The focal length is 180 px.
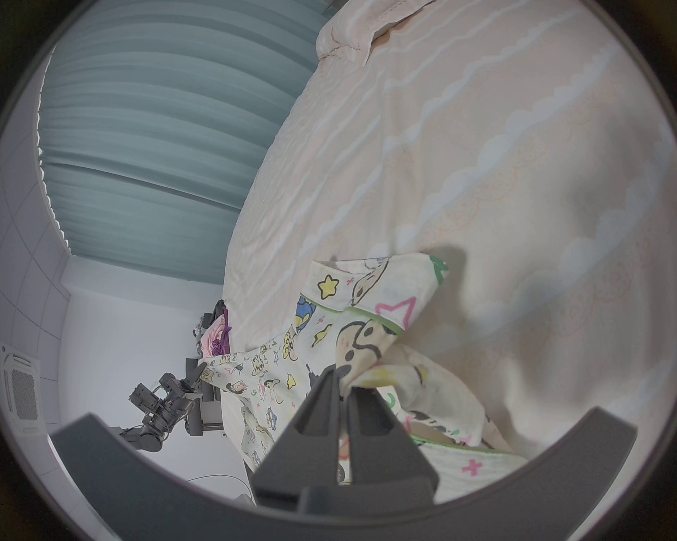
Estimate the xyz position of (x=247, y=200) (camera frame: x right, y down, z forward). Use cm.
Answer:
(-58.1, -45.1, 104.6)

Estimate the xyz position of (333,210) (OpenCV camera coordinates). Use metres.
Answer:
(-0.006, -0.070, 0.204)

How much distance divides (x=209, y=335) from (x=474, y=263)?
3.370 ft

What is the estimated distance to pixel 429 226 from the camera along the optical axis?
0.362 ft

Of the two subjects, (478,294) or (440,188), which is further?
(440,188)

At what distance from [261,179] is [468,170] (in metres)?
0.917

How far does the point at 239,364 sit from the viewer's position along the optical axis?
1.070 ft

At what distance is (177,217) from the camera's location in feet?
4.391

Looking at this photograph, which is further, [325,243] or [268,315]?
[268,315]

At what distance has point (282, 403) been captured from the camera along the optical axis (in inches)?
8.46

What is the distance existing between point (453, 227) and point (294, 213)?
0.261m

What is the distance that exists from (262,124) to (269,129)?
0.190ft

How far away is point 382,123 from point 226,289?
1.194 meters

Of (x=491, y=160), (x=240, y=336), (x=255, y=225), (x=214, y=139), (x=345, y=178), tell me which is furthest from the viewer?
(x=214, y=139)

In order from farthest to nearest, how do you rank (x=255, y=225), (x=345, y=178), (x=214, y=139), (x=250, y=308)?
(x=214, y=139) → (x=255, y=225) → (x=250, y=308) → (x=345, y=178)

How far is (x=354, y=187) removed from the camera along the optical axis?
7.11 inches

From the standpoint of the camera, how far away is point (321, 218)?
22.2 cm

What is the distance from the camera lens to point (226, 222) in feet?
5.176

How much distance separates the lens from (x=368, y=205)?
159 mm

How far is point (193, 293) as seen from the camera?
2.196 metres

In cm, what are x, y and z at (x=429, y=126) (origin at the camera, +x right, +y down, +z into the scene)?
(7.4, -11.8, 11.5)

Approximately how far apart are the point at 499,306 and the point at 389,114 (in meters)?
0.201

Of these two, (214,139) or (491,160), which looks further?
(214,139)
